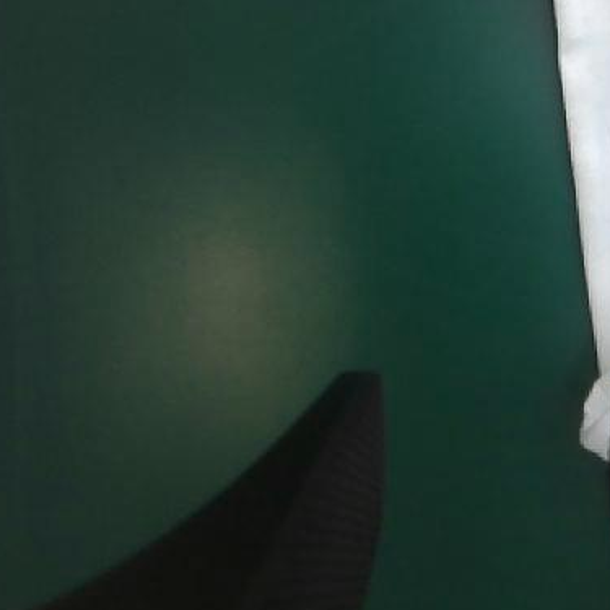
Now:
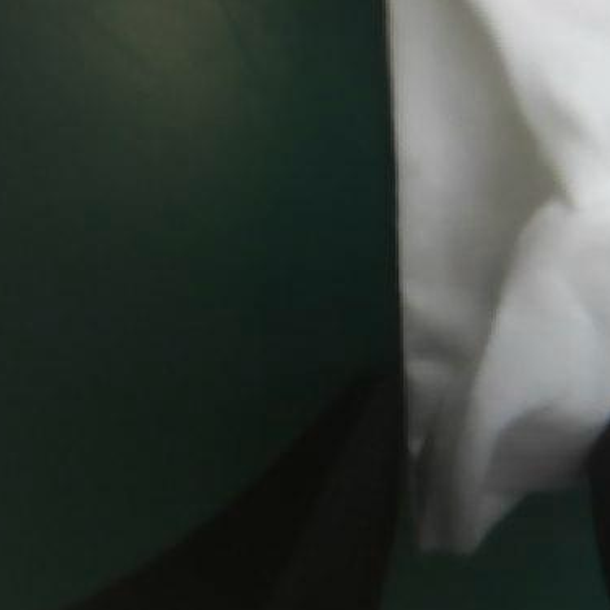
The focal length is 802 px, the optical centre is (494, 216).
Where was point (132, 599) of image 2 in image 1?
on the gripper
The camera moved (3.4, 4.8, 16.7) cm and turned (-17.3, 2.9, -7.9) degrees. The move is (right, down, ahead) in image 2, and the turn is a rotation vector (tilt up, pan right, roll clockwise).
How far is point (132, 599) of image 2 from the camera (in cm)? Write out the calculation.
Same point in image 1: it moves with the camera, so can't triangulate
Depth by eye ≈ 6.4 cm
